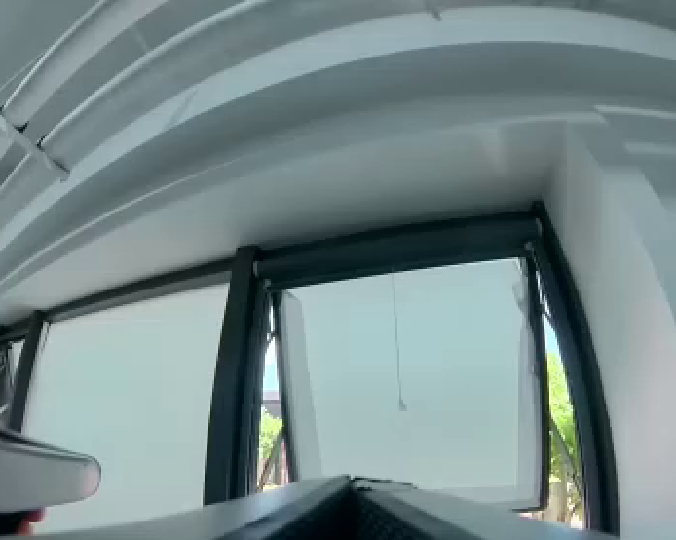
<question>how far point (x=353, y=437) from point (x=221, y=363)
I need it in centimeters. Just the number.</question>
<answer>47</answer>
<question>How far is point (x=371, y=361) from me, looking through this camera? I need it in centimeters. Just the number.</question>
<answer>88</answer>
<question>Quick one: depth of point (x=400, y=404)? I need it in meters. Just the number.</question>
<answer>0.82</answer>
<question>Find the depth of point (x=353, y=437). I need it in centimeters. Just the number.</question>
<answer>83</answer>
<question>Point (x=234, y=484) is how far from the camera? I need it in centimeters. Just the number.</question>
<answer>61</answer>
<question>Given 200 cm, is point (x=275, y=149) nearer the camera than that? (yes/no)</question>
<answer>yes</answer>
